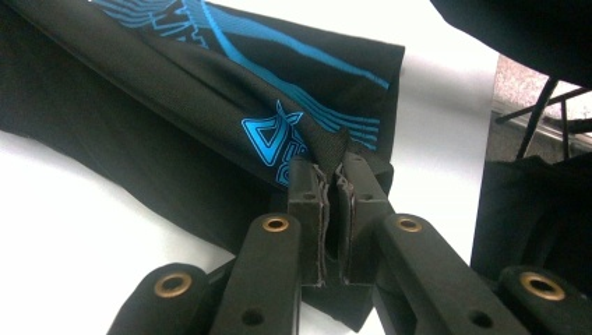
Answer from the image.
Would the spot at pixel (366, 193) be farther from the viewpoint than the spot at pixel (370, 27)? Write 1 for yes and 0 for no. 0
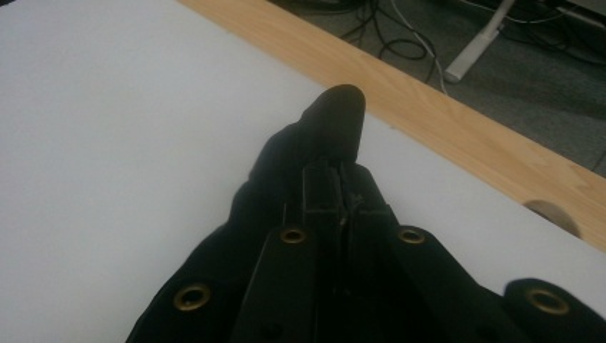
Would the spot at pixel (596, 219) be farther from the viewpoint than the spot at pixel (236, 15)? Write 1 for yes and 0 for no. 0
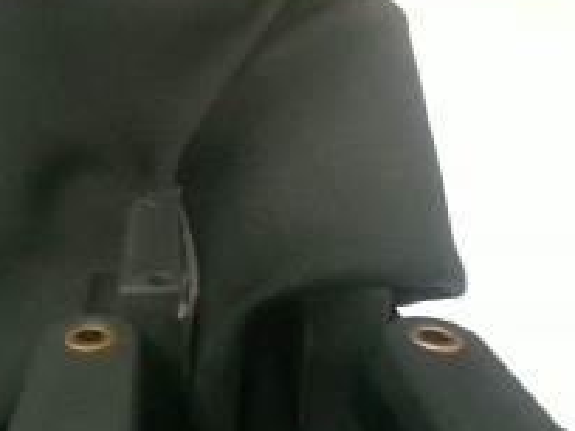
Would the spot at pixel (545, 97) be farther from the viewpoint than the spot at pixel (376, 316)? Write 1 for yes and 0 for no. 1
